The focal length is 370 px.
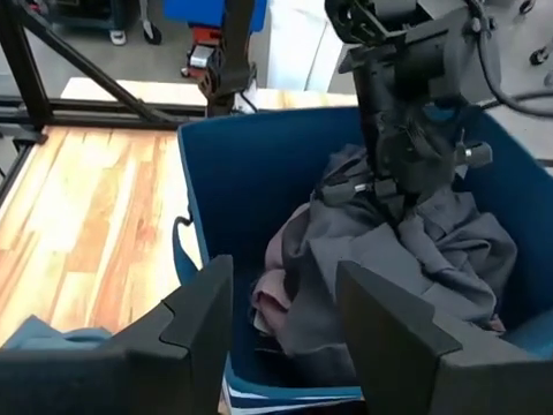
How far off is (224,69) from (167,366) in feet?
2.222

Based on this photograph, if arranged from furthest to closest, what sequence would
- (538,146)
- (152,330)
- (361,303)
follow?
(538,146) → (361,303) → (152,330)

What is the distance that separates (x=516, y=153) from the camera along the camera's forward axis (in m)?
0.444

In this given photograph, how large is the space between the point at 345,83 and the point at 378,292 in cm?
253.2

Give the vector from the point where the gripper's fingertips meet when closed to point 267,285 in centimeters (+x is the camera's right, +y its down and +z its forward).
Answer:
(-1.4, 7.6, 34.4)

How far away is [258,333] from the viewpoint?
504 mm

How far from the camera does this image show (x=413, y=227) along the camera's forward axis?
392mm

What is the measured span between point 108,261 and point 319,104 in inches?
23.99

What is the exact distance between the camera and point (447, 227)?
0.430 meters

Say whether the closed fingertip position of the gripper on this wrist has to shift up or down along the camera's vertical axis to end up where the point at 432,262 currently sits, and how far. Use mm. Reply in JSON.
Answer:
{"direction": "down", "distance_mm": 34}

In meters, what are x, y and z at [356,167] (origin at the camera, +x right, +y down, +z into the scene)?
(0.087, -0.044, 0.417)

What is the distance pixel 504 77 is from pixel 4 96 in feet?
10.142

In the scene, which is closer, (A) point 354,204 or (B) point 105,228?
(A) point 354,204

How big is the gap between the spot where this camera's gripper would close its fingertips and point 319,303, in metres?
0.261

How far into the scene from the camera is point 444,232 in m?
0.425

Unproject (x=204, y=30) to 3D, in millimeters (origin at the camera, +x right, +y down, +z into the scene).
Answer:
(-409, -999, 2076)

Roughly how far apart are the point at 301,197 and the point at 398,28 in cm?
22.3

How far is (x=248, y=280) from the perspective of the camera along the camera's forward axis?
21.77 inches

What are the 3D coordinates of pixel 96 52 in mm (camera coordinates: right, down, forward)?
(-1130, -971, 2248)

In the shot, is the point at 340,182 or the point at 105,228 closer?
the point at 340,182

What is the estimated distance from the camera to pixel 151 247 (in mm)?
575

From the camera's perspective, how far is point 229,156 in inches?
16.30

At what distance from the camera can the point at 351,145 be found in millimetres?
455

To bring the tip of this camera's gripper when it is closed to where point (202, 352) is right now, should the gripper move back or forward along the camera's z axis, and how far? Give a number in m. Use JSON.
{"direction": "back", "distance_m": 0.045}

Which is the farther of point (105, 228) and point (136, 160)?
point (136, 160)

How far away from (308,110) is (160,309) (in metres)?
0.373

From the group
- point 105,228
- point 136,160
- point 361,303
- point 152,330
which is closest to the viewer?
point 152,330
